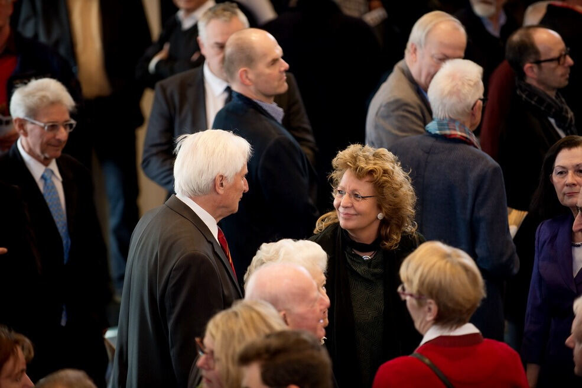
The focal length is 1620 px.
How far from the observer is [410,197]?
291 inches

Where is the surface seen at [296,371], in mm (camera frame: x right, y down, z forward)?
(14, 483, 4422)

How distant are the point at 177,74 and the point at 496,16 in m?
2.93

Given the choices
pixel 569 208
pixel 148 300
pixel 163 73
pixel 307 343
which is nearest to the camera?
pixel 307 343

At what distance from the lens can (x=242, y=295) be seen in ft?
22.0

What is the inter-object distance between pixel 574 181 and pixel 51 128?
2894 millimetres

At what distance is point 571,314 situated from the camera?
23.8 feet

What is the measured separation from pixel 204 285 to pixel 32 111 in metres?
2.97

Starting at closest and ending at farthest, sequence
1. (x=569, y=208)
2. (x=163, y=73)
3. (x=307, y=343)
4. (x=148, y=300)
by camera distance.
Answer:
(x=307, y=343) < (x=148, y=300) < (x=569, y=208) < (x=163, y=73)

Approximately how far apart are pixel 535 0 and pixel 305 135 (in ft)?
15.2

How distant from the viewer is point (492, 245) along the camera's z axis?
314 inches

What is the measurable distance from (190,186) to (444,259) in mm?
1527

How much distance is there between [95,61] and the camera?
1259cm

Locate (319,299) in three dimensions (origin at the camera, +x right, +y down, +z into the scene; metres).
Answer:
(0.11, 0.39, 5.95)

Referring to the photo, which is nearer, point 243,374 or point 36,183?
point 243,374

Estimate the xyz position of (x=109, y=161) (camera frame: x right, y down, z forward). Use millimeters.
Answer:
(-1445, -261, 12945)

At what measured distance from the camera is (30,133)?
8805 millimetres

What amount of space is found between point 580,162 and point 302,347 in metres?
3.52

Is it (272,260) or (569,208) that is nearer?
(272,260)

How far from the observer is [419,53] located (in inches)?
386

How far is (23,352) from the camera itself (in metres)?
6.18

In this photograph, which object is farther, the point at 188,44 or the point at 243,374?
the point at 188,44

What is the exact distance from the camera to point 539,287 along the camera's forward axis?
7516 mm
